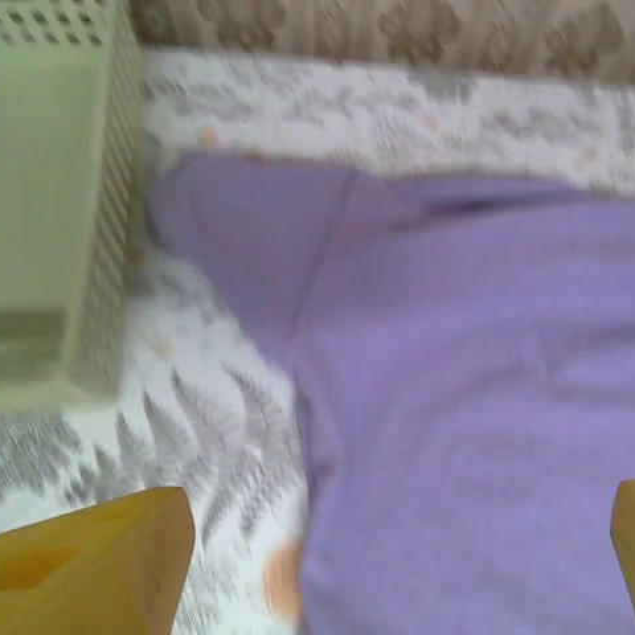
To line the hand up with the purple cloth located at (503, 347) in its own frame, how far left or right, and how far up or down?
2.8 in right, 3.7 in down
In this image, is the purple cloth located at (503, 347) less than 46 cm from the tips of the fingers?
Yep
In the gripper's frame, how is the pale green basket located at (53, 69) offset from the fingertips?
9.9 in left, 2.9 in up, 13.6 in forward
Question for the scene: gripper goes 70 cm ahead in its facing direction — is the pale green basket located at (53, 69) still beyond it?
Nope
